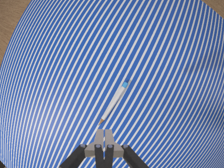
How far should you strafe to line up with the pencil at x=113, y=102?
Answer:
19 millimetres to the right.
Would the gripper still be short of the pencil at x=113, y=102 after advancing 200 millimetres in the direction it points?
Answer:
No.
